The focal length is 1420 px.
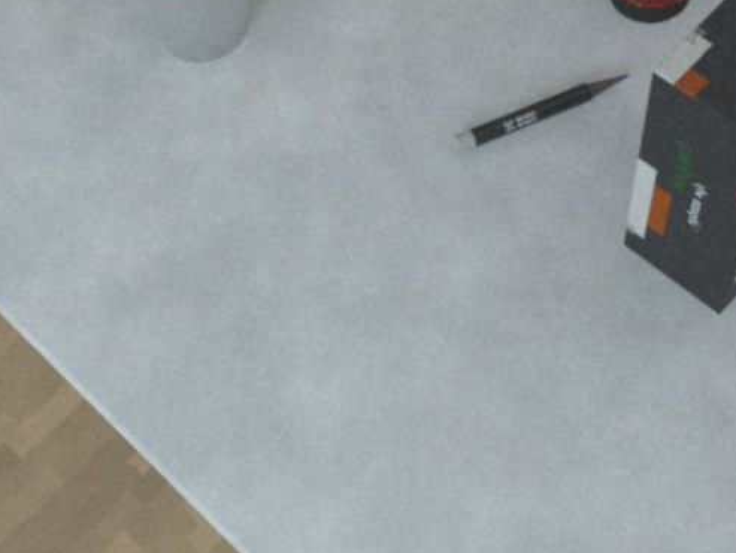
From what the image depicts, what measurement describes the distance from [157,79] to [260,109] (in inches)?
2.66

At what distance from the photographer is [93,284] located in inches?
30.85

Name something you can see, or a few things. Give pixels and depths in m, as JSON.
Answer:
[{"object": "pen", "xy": [532, 114], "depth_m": 0.794}]

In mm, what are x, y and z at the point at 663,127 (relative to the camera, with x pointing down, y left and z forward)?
(-66, -132, 645)

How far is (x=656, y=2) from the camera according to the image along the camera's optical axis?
806 mm

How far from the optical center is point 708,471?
0.710m

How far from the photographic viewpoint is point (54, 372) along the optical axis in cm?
177.9

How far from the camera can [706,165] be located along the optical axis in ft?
2.107

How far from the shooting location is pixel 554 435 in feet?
2.377

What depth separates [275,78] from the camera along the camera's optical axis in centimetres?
83.1

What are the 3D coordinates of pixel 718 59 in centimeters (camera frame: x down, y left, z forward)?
(-9.2, -14.9, 61.6)

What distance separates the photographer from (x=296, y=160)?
0.806 m

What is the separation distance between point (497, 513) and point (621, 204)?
7.27 inches
